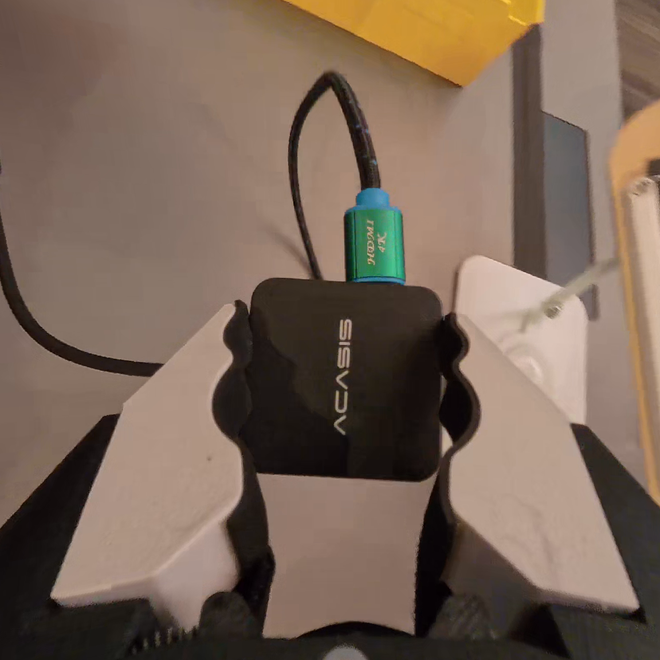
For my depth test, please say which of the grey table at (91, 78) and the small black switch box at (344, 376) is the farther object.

The grey table sits farther back.

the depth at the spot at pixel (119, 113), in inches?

It's roughly 15.2 in from the lens.

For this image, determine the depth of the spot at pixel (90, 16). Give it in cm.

The camera is 40.0 cm from the spot at pixel (90, 16).

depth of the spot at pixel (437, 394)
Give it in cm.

That's 13.2 cm.

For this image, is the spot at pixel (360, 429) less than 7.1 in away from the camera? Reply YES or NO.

YES.

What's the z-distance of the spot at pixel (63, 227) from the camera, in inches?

The depth is 13.7 in.

